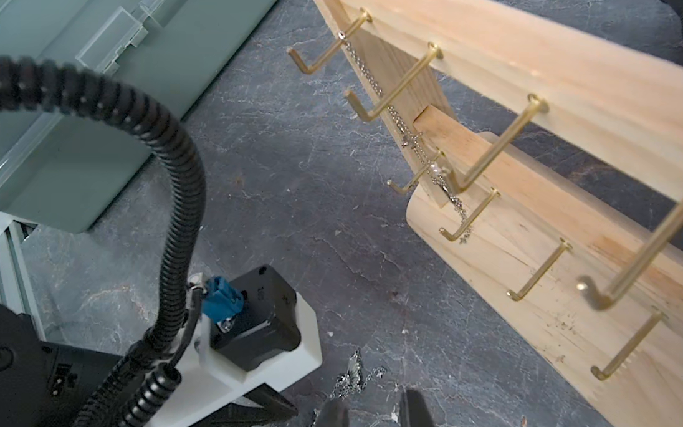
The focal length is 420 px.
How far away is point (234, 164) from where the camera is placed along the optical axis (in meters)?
0.46

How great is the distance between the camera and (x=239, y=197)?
432mm

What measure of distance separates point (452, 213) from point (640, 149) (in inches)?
7.89

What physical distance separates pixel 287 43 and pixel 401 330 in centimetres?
36.5

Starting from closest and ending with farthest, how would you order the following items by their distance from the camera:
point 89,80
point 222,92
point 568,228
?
point 89,80 → point 568,228 → point 222,92

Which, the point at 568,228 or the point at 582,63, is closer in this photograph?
the point at 582,63

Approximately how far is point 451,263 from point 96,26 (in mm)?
437

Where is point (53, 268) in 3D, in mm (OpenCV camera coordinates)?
(-359, 63, 554)

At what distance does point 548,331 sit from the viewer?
0.763ft

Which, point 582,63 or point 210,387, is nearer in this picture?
point 582,63

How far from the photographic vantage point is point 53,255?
56.9cm

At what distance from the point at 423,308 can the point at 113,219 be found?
419 mm

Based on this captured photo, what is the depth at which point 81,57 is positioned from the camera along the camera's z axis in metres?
0.45

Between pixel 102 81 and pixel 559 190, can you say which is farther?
pixel 559 190

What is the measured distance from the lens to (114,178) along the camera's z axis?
53.1 centimetres

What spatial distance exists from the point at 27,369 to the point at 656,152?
0.615 ft

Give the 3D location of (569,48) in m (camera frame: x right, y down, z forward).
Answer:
(0.057, -0.038, 0.099)

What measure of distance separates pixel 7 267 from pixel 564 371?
700 millimetres

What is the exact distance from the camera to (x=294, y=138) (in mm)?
429

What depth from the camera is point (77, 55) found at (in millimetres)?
451

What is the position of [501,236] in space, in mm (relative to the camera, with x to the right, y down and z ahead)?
(103, 13, 262)

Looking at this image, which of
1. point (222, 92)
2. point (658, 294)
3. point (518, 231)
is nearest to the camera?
point (658, 294)

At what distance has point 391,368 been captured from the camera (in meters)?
0.28
